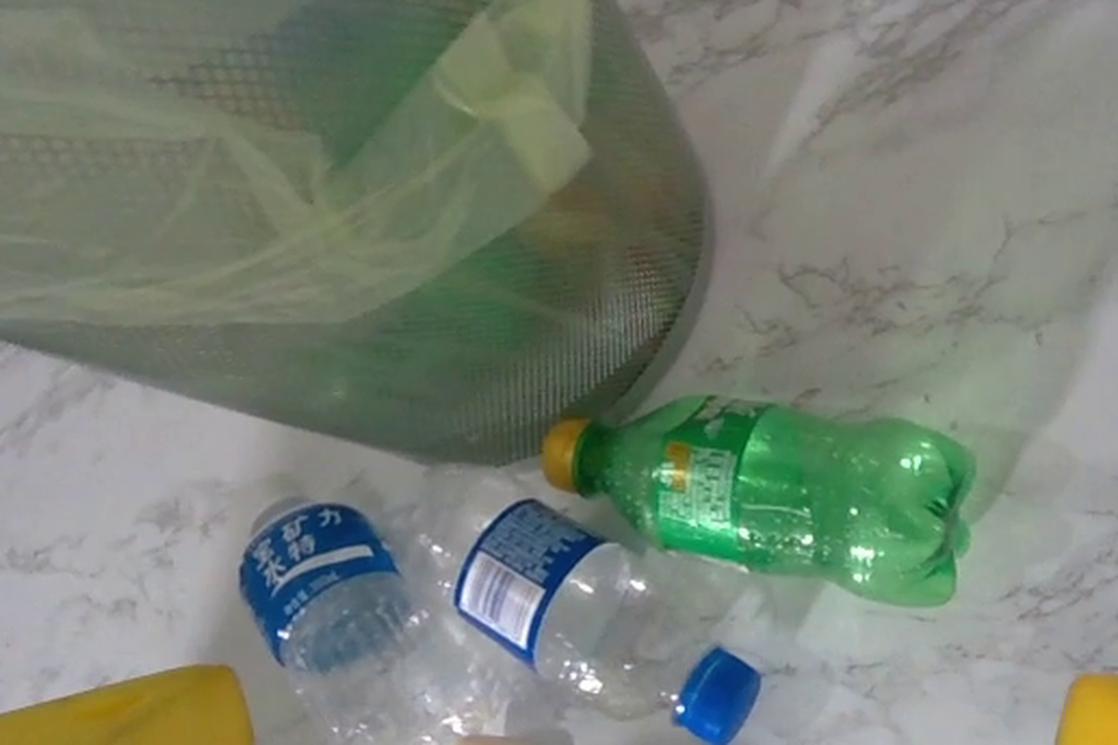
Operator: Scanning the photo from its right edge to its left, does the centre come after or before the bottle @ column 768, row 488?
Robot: after
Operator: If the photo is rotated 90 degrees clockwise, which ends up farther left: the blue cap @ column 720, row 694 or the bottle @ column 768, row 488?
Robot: the blue cap
